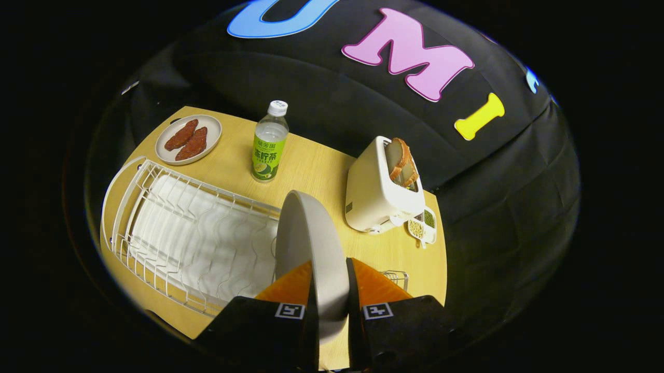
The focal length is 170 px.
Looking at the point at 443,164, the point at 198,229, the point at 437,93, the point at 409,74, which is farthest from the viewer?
the point at 443,164

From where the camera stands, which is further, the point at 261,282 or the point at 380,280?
the point at 261,282

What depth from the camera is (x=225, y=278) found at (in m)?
0.215

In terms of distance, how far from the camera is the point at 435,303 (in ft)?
0.188

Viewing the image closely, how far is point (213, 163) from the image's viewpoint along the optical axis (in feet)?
1.074

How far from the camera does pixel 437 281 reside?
426 mm

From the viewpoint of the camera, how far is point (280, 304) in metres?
0.064

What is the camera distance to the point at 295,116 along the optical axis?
496 mm

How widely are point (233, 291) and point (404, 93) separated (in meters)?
0.699

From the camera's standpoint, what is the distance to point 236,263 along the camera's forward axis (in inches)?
9.50

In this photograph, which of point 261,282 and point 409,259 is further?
point 409,259

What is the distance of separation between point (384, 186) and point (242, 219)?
10.88 inches

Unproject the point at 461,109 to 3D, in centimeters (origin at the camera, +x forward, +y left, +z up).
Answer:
(41.2, -44.6, 34.4)

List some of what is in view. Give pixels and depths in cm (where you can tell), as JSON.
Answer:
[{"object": "upright plate", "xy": [311, 248]}, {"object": "dish rack", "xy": [182, 232]}, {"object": "bench", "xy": [311, 166], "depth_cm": 45.8}]

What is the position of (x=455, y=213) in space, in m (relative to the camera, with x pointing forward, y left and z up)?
(0.796, -0.673, -0.131)

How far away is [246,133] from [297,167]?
202 mm

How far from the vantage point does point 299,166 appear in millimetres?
440

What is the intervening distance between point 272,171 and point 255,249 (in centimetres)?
18.6
